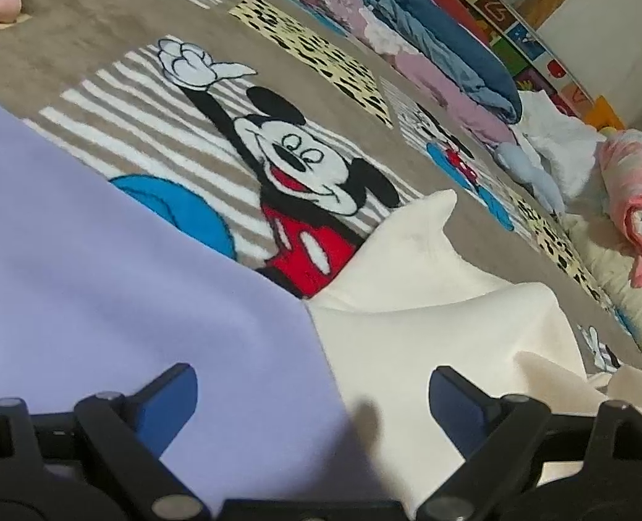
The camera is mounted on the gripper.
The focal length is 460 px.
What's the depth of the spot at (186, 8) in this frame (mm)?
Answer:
443 mm.
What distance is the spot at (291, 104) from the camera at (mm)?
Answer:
415 mm.
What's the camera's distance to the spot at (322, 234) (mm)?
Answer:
279 mm.
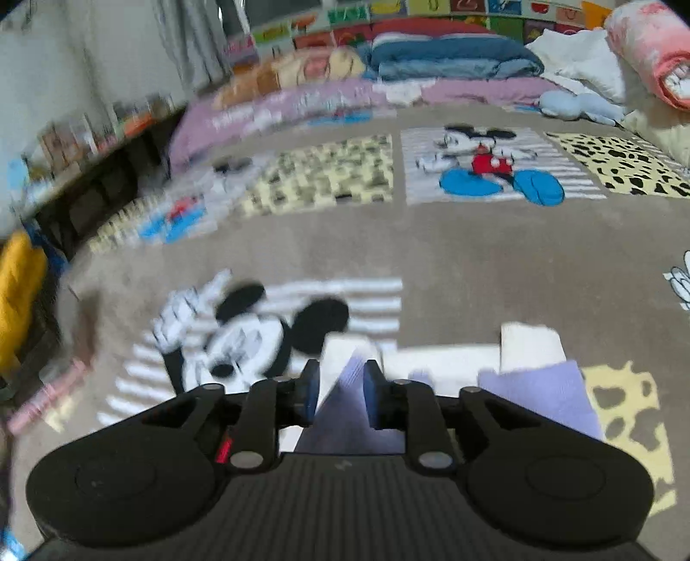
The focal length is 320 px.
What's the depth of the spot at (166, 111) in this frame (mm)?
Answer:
1298 mm.
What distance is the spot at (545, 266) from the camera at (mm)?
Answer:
272 mm.
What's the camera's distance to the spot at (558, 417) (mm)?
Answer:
153 mm.
